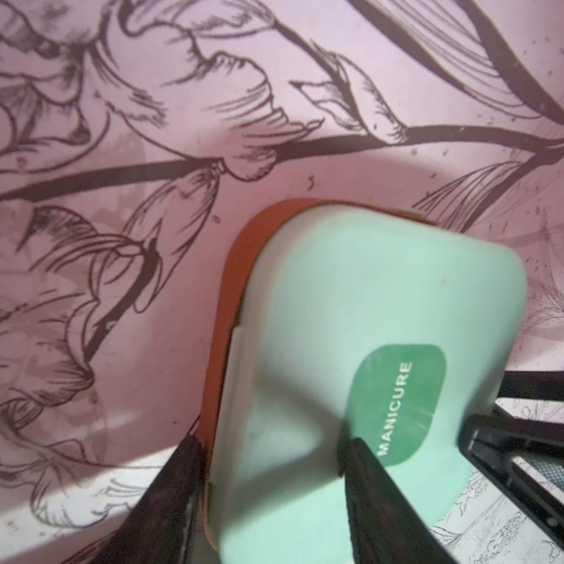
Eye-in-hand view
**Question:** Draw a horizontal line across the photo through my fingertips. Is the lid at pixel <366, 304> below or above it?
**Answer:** above

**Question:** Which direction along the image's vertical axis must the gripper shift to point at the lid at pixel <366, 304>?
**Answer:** up

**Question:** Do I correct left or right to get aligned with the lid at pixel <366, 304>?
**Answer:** right

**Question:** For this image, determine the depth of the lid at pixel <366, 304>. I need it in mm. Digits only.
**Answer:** 83

